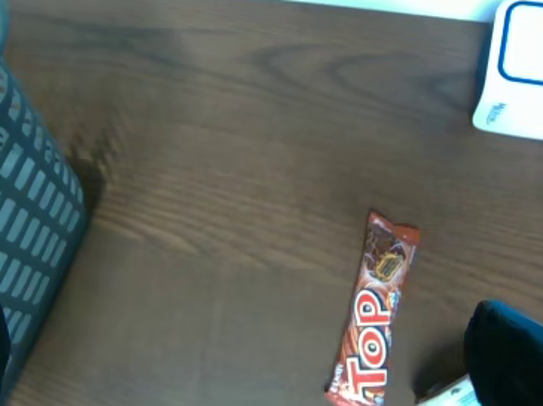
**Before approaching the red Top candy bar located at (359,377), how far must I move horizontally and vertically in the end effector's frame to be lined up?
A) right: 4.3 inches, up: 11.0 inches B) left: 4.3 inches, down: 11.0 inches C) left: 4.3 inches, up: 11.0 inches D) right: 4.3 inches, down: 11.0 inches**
D

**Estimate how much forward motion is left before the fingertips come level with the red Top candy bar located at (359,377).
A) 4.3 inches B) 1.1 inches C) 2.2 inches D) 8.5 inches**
D

